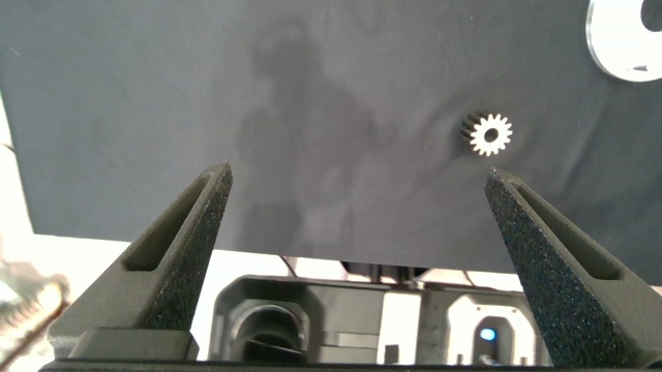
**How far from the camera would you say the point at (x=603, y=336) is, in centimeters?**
7.0

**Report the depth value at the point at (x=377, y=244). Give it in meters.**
0.398

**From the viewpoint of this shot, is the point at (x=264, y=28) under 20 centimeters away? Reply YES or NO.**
NO

